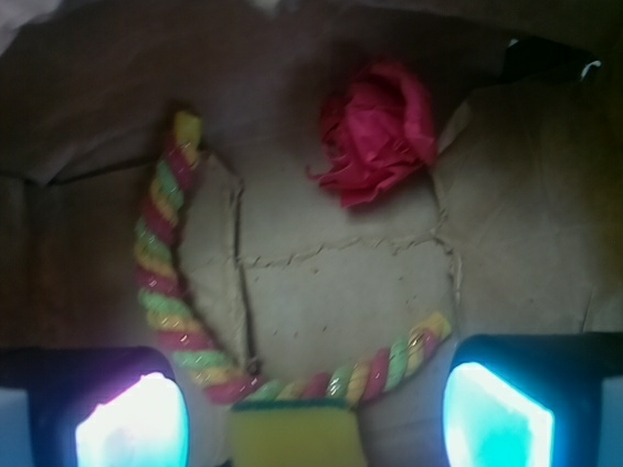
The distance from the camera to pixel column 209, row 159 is 0.18 m.
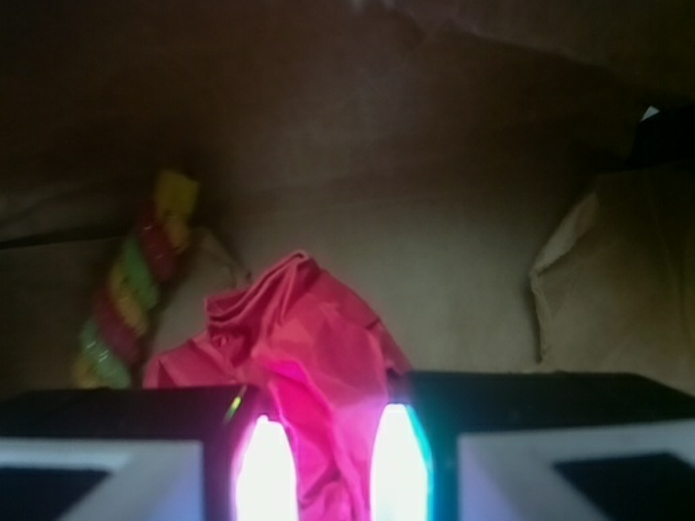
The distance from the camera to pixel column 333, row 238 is 0.15 m.
